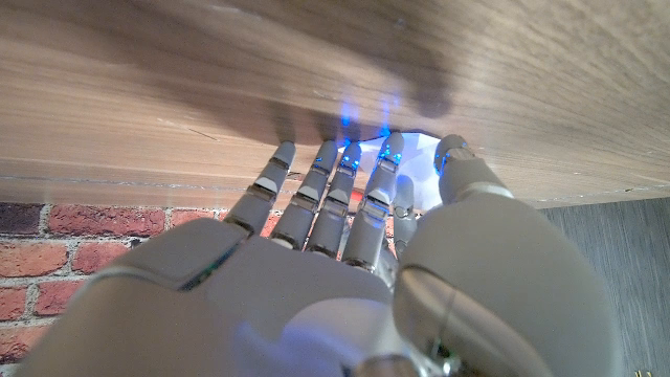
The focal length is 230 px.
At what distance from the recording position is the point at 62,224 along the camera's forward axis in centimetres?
50.1
